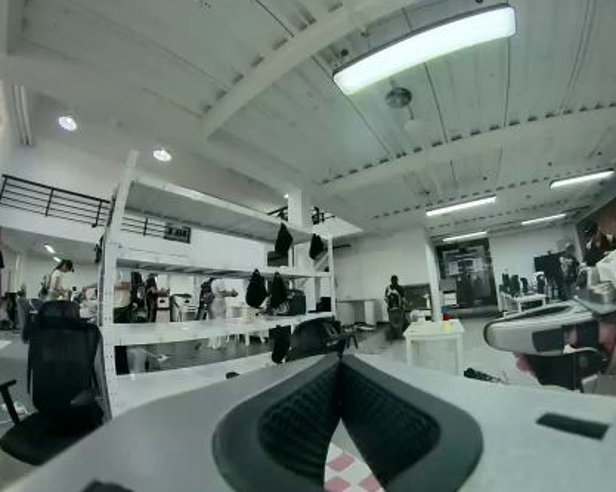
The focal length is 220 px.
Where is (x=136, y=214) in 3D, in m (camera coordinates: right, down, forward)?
(-1.297, -0.233, 1.487)

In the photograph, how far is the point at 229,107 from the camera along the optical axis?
1.618 metres

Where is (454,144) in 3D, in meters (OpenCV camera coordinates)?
(1.690, -1.218, 2.155)

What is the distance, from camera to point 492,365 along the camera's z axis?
2.182 meters

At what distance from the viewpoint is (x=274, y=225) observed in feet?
6.346

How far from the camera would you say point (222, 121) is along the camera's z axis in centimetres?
175.2

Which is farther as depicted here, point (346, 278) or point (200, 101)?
point (346, 278)

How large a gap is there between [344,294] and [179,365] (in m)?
3.624

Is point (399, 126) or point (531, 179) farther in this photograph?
point (531, 179)

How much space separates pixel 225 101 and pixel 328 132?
106.7 cm

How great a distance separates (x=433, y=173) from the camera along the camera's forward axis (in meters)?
2.598

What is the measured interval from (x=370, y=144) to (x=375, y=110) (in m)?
0.525

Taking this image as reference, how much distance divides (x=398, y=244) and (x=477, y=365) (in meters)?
3.141

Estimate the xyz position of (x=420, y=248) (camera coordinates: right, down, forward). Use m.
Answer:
(2.583, 0.066, 4.742)

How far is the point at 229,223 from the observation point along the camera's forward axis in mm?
1873

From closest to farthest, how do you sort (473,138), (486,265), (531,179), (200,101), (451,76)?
1. (451,76)
2. (200,101)
3. (473,138)
4. (531,179)
5. (486,265)

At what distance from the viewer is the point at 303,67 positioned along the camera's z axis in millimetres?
1444

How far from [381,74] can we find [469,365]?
11.440 ft

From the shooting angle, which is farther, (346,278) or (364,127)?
(346,278)

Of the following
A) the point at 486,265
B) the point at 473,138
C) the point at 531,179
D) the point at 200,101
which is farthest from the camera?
the point at 486,265

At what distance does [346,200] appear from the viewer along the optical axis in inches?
153.70

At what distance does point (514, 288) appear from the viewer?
11.324ft

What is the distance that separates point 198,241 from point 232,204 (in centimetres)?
539.7
